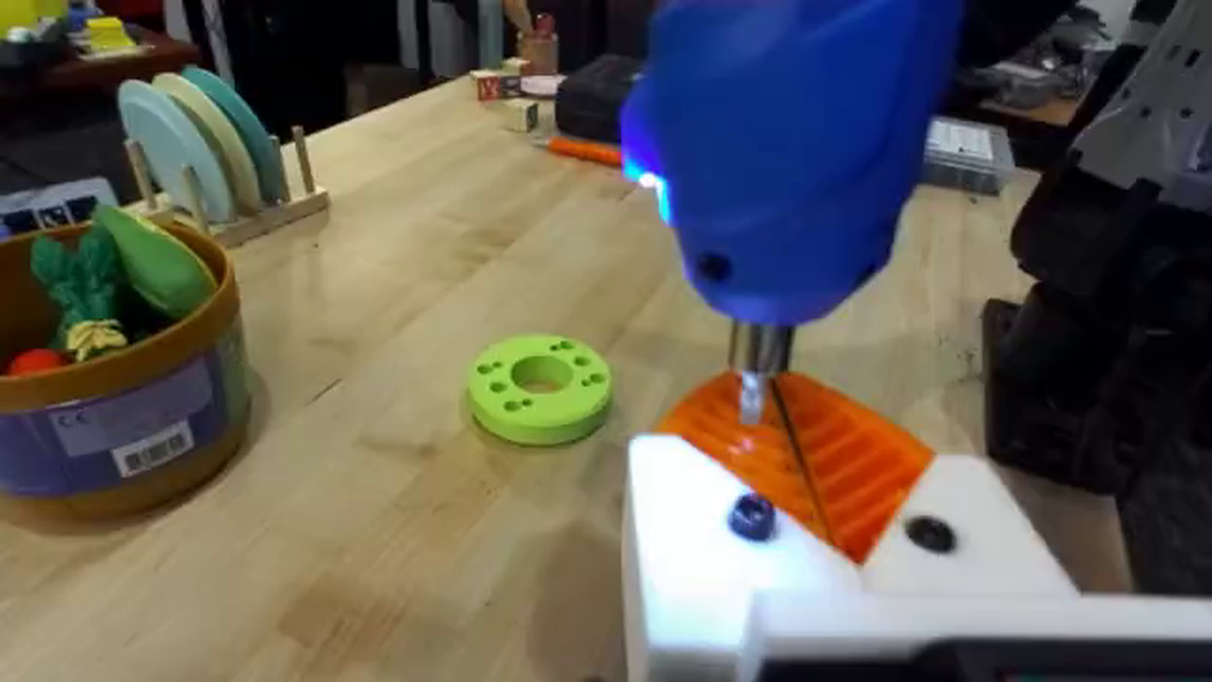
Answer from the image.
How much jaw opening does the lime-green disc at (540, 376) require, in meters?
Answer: I'd put it at 0.084 meters.
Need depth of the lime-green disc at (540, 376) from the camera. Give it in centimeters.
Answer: Maybe 43.7 centimeters.
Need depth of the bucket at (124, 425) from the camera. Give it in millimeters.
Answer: The depth is 301 millimeters.
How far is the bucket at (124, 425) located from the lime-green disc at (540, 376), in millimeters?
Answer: Roughly 219 millimeters in a straight line.
